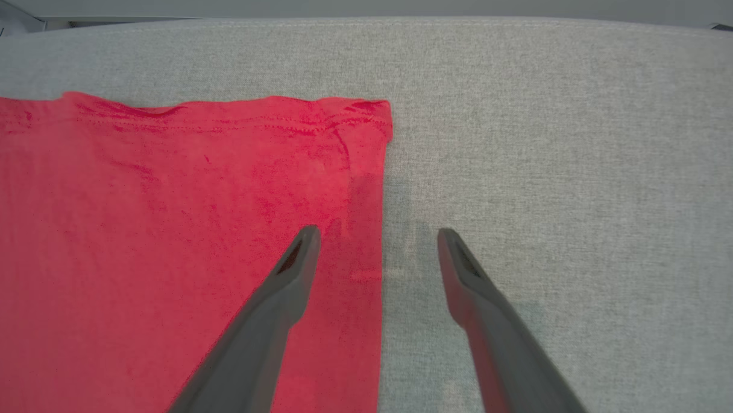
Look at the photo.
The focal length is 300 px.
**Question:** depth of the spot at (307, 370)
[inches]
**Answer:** Around 5.7 in

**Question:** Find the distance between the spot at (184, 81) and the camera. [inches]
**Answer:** Around 6.3 in

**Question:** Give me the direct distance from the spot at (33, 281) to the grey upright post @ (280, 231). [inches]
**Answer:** I can't spot any grey upright post.

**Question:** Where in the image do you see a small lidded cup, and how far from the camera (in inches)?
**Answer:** I can't tell, because I don't see any small lidded cup.

